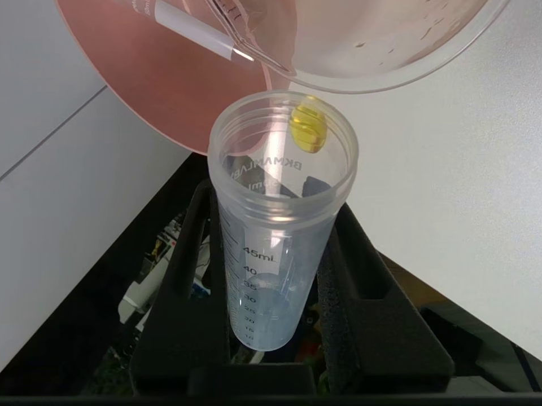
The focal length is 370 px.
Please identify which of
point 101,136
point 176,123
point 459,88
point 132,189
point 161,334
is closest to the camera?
point 161,334

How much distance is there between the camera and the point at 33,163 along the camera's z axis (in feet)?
1.154

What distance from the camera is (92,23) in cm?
22.0

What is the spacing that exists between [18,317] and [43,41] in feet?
1.350

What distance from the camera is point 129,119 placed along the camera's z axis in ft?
1.568

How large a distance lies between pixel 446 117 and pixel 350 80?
0.481 ft

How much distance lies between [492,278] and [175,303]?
12.43 inches

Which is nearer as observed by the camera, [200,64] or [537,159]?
[537,159]

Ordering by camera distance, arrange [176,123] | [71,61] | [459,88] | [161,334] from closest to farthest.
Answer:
1. [161,334]
2. [459,88]
3. [176,123]
4. [71,61]

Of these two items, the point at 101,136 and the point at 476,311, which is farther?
the point at 101,136

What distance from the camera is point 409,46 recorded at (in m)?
0.095

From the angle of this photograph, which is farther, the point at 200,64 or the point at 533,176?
the point at 200,64

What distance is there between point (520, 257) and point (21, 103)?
0.417 meters

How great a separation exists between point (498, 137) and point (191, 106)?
7.55 inches

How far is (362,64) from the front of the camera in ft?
0.335

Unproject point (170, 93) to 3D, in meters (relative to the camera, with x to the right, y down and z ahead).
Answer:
(-0.073, -0.080, 0.258)

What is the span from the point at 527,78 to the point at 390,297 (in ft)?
0.533

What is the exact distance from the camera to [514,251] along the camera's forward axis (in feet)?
0.914

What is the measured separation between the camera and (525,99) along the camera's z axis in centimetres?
19.2

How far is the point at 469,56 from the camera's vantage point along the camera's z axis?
190 mm

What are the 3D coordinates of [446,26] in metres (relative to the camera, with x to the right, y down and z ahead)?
(0.040, -0.040, 0.086)

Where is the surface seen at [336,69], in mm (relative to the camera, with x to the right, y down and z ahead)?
(18, -38, 105)

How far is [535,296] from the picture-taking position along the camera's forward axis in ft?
1.000
